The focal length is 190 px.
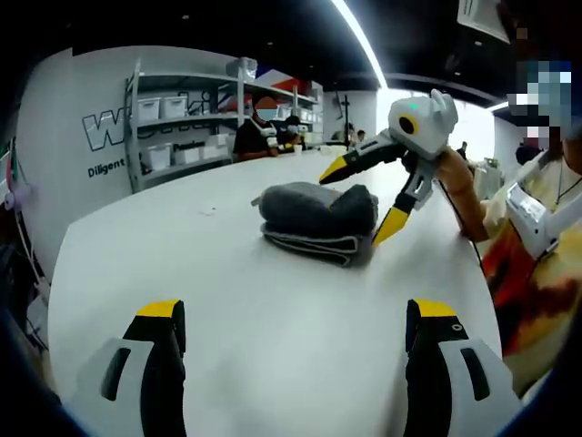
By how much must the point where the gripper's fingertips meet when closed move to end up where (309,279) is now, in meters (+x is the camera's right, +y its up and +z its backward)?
(0.021, -0.027, -0.108)

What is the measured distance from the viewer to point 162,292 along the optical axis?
19.5 centimetres

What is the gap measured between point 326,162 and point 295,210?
0.981 m

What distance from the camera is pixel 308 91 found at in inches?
185.04

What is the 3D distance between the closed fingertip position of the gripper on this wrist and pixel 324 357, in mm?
77

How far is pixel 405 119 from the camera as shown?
0.572 ft

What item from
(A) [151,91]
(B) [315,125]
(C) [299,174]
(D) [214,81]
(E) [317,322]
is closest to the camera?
(E) [317,322]

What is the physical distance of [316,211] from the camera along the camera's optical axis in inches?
10.12

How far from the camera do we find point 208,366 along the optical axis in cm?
11.9

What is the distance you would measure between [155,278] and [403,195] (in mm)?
357

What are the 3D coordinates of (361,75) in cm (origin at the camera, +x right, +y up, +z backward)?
(188.0, 401.0, -408.2)

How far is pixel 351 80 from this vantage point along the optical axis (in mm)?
4958

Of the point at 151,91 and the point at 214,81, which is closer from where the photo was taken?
the point at 151,91

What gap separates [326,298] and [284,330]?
0.063 metres

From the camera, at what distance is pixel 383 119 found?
507.6 centimetres

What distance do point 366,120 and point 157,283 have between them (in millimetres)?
6634

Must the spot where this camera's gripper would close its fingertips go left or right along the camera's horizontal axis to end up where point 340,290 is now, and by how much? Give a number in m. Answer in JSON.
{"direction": "right", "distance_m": 0.057}

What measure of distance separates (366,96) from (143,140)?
6.176 meters

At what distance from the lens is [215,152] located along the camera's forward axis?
7.463 ft

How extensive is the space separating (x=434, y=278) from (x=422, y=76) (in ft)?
19.523

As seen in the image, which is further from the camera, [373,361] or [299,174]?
[299,174]

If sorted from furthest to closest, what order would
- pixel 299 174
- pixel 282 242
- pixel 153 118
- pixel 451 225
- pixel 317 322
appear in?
pixel 153 118 → pixel 299 174 → pixel 451 225 → pixel 282 242 → pixel 317 322

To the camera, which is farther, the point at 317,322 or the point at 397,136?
the point at 397,136

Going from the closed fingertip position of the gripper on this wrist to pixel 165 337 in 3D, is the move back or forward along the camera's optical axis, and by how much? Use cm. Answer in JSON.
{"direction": "back", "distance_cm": 6.2}

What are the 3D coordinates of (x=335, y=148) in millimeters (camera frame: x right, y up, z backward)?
(337, 574, -1507)

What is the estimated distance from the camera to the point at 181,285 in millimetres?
213

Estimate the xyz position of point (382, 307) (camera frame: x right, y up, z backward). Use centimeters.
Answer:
(9.8, -9.9, -18.2)
